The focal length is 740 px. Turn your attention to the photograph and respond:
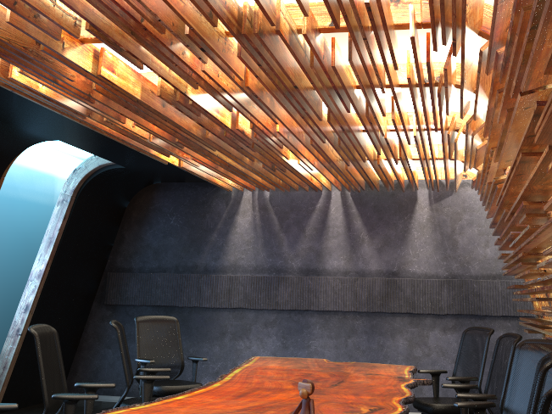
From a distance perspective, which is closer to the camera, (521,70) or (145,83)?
(521,70)

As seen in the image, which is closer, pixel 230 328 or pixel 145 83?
pixel 145 83

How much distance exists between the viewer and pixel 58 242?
10.1 m

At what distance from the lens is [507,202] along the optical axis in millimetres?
6623

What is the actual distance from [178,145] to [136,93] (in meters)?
1.92

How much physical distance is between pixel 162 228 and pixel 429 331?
410 cm

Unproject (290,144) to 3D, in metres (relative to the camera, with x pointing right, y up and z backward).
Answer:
(0.14, 0.62, -7.53)

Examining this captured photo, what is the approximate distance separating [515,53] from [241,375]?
405 cm

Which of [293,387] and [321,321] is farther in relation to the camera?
[321,321]

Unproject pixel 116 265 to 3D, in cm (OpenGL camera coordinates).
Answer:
(-236, -84, -1153)

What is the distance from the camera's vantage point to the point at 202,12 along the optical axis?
3942 mm

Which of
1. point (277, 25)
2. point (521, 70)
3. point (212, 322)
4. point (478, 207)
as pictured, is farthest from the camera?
point (212, 322)

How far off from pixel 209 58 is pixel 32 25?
1222mm

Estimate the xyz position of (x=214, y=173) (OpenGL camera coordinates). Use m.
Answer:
(-0.79, 0.44, -9.82)

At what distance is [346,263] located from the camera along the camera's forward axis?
10.7m

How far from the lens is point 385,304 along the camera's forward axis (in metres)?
10.5

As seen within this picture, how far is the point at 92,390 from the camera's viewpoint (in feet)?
19.4

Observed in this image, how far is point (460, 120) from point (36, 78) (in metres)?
4.06

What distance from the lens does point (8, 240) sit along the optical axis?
35.4 ft

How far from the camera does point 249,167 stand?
9115mm

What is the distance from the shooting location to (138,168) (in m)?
10.0

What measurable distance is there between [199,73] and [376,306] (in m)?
6.17

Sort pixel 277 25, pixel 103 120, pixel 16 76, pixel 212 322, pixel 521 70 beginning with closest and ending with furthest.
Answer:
1. pixel 521 70
2. pixel 277 25
3. pixel 16 76
4. pixel 103 120
5. pixel 212 322
